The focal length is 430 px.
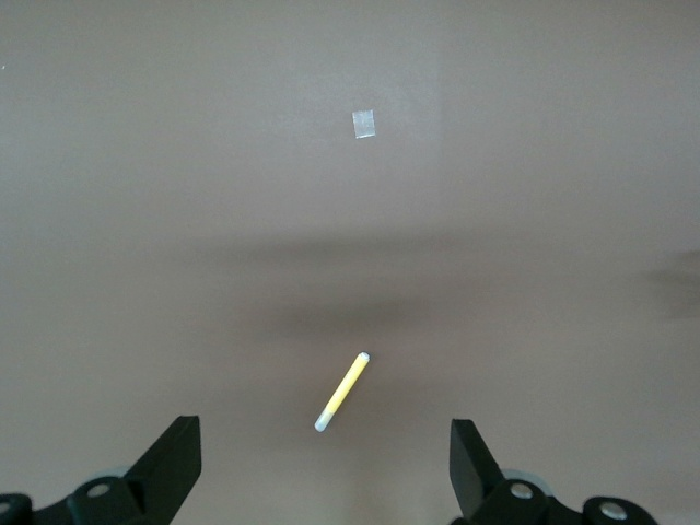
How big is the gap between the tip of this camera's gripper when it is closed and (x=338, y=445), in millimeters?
491

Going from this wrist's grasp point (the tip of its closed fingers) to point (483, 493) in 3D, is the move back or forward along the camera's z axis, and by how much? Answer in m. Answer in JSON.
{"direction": "back", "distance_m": 0.051}

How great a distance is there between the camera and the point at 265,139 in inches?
20.11

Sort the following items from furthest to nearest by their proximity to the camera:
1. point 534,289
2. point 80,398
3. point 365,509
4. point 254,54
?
point 365,509 > point 80,398 > point 534,289 > point 254,54

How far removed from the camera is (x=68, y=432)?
23.94 inches

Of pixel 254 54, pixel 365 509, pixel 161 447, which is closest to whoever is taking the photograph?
pixel 161 447

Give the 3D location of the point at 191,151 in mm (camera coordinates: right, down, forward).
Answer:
(-196, -141, 514)

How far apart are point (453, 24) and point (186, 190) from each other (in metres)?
0.372

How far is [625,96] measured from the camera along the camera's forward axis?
49.9 cm

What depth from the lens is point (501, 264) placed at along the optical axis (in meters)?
0.549

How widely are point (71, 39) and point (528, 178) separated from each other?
0.563 meters

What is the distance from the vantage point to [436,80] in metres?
0.495

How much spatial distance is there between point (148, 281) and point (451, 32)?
0.483 metres

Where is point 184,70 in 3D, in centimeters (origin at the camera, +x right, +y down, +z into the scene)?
(-19.8, -23.0, 49.2)

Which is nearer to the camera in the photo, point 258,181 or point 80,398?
point 258,181

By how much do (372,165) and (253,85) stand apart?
0.552 feet

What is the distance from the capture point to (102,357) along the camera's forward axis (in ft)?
1.901

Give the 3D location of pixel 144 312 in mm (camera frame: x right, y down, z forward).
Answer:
(-279, 60, 564)

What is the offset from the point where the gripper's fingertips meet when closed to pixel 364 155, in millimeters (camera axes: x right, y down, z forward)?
(24, -198, 352)

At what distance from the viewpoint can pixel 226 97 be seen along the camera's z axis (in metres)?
0.499

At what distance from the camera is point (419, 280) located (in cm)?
55.4

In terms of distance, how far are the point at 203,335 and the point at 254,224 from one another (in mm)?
168

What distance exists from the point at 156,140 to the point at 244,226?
146mm

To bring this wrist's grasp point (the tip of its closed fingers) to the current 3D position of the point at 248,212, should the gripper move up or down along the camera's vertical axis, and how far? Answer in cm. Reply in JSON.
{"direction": "up", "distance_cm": 13.1}

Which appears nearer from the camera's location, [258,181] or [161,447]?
[161,447]

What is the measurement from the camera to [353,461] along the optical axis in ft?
2.036

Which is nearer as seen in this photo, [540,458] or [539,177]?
[539,177]
